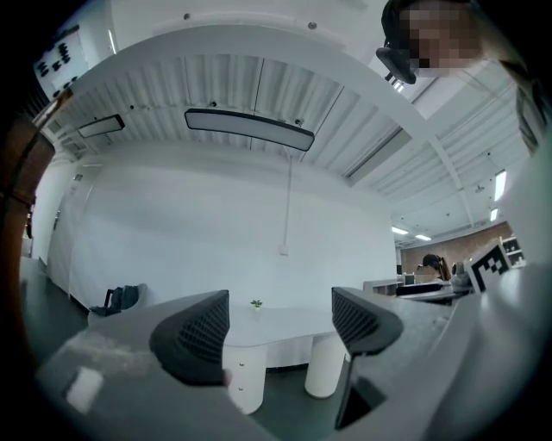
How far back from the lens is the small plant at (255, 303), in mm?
Somewhere near 994 millimeters.
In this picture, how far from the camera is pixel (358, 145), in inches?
Roughly 50.6 inches from the viewpoint.
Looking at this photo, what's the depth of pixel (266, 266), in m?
It's about 1.208 meters away.
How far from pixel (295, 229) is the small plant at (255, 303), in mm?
~832 millimeters
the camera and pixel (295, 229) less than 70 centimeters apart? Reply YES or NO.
NO.
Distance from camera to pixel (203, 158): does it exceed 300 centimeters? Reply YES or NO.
NO.
